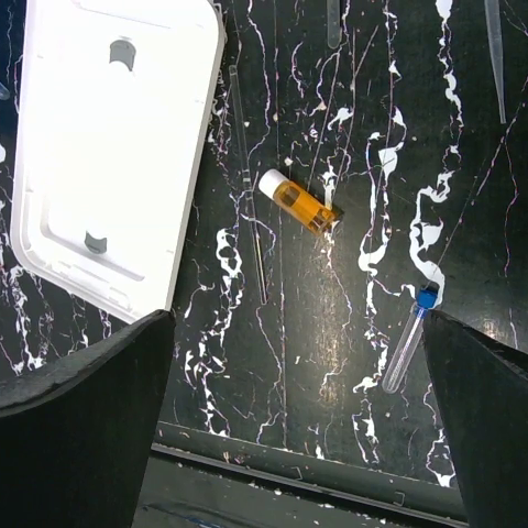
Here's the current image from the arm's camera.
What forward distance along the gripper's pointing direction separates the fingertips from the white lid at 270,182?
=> 7.2in ahead.
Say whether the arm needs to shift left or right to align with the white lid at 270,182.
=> For the white lid at 270,182, it's left.
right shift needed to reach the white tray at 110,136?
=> no
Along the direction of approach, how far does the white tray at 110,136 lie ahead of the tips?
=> Looks like 10.9in.
